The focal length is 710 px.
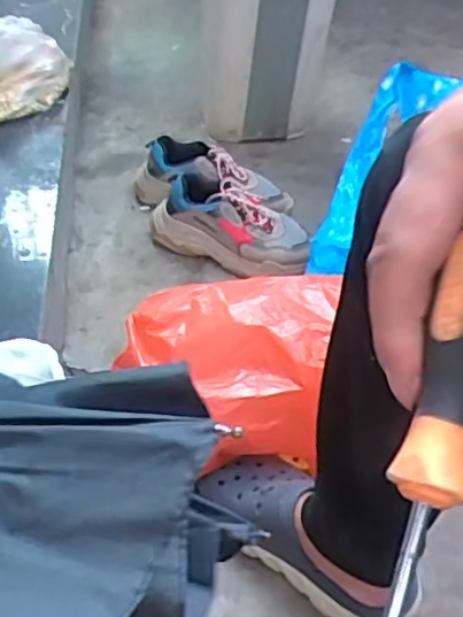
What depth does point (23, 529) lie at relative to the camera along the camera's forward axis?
178 mm

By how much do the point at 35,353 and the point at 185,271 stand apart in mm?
564

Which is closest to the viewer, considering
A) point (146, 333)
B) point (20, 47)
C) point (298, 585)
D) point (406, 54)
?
point (298, 585)

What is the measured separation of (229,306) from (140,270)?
39.9 cm

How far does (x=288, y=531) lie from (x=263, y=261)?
19.65 inches

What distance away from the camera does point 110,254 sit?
1230 mm

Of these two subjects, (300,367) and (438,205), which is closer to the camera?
(438,205)

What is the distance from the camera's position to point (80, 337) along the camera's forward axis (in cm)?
105.6

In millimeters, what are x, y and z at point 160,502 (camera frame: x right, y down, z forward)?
(-18, 49, 179)

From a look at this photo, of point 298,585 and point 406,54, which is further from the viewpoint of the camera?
point 406,54

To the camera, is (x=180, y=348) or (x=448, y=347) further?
(x=180, y=348)

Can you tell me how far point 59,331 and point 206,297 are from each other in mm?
301

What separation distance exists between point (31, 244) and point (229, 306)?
1.007ft

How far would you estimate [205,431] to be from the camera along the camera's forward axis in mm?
189

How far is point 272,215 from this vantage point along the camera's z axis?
1174 millimetres

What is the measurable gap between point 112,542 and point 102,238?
3.671 ft

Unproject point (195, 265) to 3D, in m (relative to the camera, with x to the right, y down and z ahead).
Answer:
(-0.060, -0.071, 1.181)

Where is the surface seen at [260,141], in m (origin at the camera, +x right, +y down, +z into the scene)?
(0.061, -0.360, 1.524)

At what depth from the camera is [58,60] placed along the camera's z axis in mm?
1376

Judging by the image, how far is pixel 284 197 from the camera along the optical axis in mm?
1252

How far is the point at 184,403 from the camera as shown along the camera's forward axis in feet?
0.64

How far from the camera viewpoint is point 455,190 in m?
0.21

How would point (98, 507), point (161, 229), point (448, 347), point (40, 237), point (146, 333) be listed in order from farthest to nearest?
point (161, 229)
point (40, 237)
point (146, 333)
point (448, 347)
point (98, 507)
